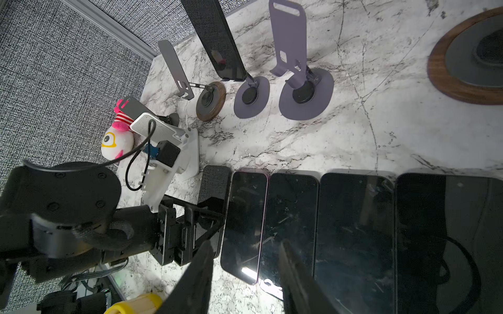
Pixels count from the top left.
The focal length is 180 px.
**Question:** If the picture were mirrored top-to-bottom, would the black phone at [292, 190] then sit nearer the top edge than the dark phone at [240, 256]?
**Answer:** no

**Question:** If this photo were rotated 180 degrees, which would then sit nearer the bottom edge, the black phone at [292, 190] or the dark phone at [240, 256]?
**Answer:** the black phone

